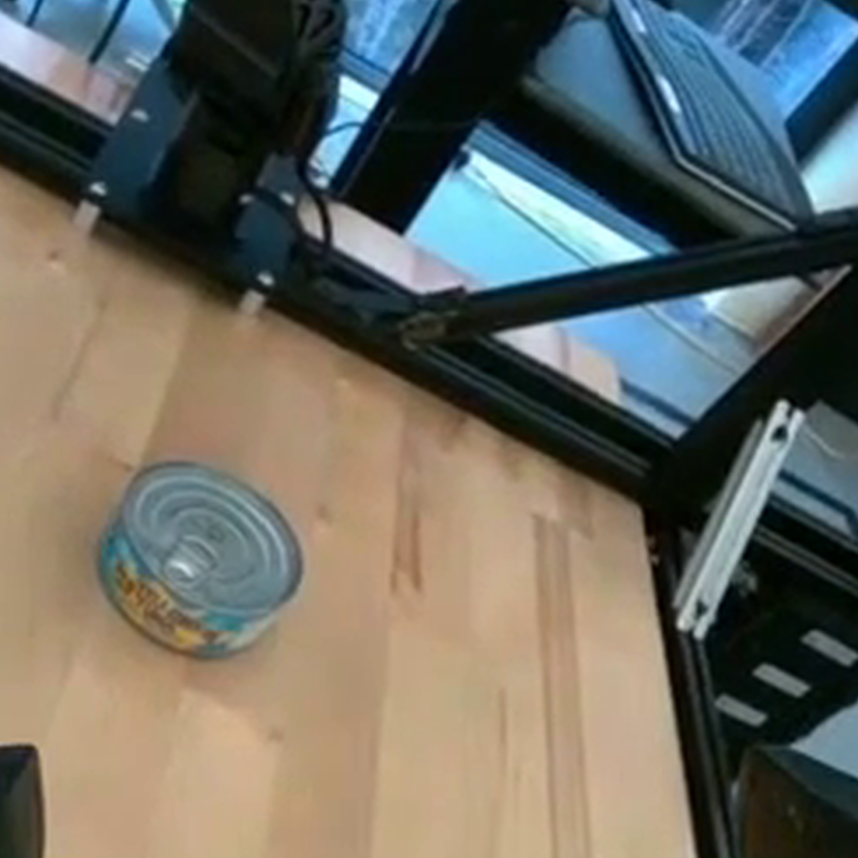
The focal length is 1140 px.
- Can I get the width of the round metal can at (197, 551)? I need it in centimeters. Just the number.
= 8
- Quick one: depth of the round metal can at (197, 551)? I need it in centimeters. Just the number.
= 48
